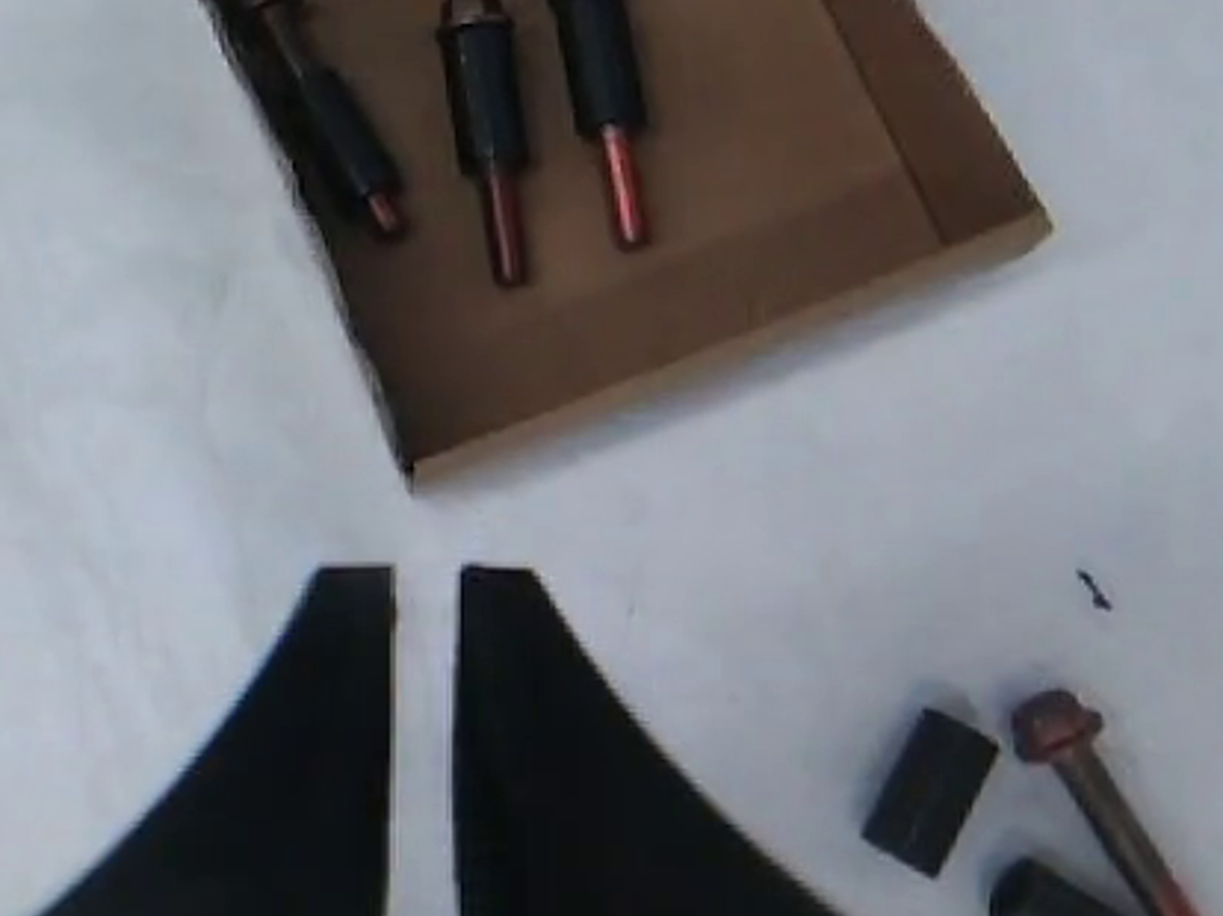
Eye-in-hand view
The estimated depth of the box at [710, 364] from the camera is thirty-two centimetres.
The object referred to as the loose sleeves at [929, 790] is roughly three centimetres long.
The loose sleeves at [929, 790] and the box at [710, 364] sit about ten centimetres from each other.
